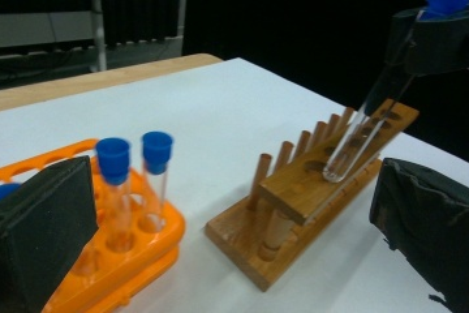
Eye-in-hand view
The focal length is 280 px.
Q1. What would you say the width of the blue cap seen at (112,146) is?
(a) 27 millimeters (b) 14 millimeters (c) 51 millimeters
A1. (b) 14 millimeters

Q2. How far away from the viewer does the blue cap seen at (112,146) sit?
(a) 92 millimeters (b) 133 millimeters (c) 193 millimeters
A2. (b) 133 millimeters

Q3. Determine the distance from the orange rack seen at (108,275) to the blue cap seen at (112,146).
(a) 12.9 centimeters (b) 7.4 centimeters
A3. (b) 7.4 centimeters

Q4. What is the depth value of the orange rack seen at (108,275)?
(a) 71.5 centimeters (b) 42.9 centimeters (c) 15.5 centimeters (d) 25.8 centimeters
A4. (c) 15.5 centimeters

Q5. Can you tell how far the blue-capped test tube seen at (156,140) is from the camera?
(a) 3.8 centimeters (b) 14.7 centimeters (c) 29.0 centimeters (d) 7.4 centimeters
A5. (b) 14.7 centimeters

